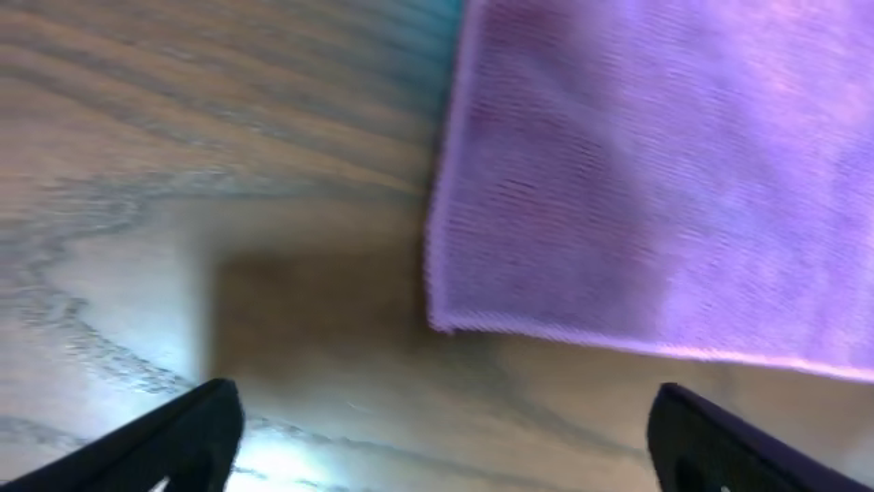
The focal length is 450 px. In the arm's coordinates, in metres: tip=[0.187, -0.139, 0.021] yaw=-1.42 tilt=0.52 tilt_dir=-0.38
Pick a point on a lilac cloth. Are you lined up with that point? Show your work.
Lilac cloth: pixel (650, 227)
Spot straight below the gripper: (405, 363)
Gap right in the image: about 0.077 m
Gap up in the image: about 0.040 m
Image right, in the arm's axes = (cos(yaw), sin(yaw)) = (cos(-1.42), sin(-1.42)) = (0.150, -0.989)
Image up, in the arm's axes = (-sin(yaw), cos(yaw)) = (0.989, 0.150)
Move = gap right * image right + gap up * image up = 0.077 * (0.150, -0.989) + 0.040 * (0.989, 0.150) = (0.051, -0.070) m
Goal = tip + move = (0.187, -0.139) + (0.051, -0.070) = (0.238, -0.209) m
Length of the move = sqrt(0.051^2 + (-0.070)^2) = 0.087 m
Lined up (within 0.02 m)? 0.087 >= 0.02, so no
